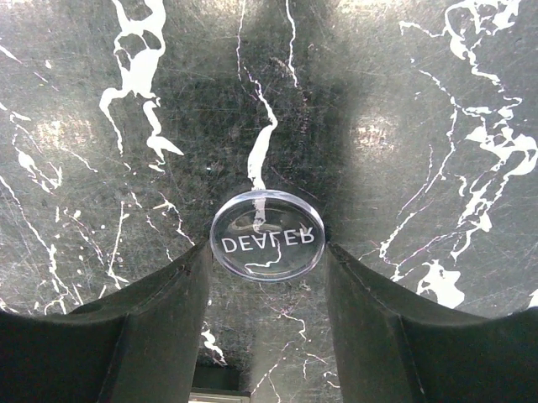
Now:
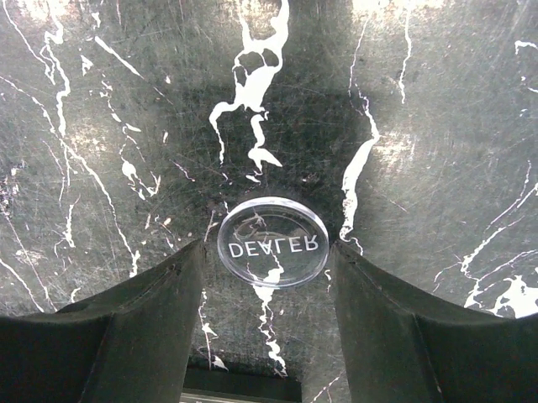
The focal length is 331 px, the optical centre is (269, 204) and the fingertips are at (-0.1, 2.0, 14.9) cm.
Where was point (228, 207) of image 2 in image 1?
[136, 198]
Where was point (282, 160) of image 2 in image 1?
[183, 148]
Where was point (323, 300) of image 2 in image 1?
[248, 289]
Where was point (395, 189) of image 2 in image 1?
[302, 176]
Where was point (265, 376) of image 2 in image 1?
[204, 366]
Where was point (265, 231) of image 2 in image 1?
[178, 218]
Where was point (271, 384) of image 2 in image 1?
[211, 373]
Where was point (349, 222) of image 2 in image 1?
[260, 212]
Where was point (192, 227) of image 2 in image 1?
[104, 219]
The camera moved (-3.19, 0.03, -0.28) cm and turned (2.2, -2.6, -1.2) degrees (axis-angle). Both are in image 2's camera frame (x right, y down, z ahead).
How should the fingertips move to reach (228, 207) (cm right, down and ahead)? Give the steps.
Match in image 1: (136, 198)
Lens distortion: small
Without the rotation = (136, 198) rotated by (-2.2, 2.6, 1.2) degrees = (153, 208)
Disparity in x = 153 − 228 = -75 px
Pixels from centre = 153 − 269 = -116 px
Depth = (focal length × move right − pixels from centre × move ahead) / disparity = (331 × (-3.19) − (-116) × (-0.28)) / (-75) = (-1055.89 − 32.48) / (-75) = -1088.37 / (-75) = 14.5 cm
Right of the camera = (x − centre x) × depth / focal length = (228 − 269) × 14.5 / 331 = -1.8 cm
Down from the camera = (y − centre y) × depth / focal length = (207 − 204) × 14.5 / 331 = 0.1 cm
From the fingertips = (right, down, depth) − fingertips = (-1.8, 0.1, 14.5) − (-0.1, 2.0, 14.9) = (-1.7, -1.9, -0.4) cm
Between the fingers? maybe
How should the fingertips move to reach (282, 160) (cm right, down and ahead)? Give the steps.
Match in image 1: (183, 148)
Lens distortion: small
Without the rotation = (183, 148) rotated by (-2.2, 2.6, 1.2) degrees = (200, 160)
Disparity in x = 200 − 282 = -82 px
Pixels from centre = 200 − 269 = -69 px
Depth = (focal length × move right − pixels from centre × move ahead) / disparity = (331 × (-3.19) − (-69) × (-0.28)) / (-82) = (-1055.89 − 19.32) / (-82) = -1075.21 / (-82) = 13.1 cm
Right of the camera = (x − centre x) × depth / focal length = (282 − 269) × 13.1 / 331 = 0.5 cm
Down from the camera = (y − centre y) × depth / focal length = (160 − 204) × 13.1 / 331 = -1.7 cm
From the fingertips = (right, down, depth) − fingertips = (0.5, -1.7, 13.1) − (-0.1, 2.0, 14.9) = (0.6, -3.7, -1.8) cm
Between the fingers? no
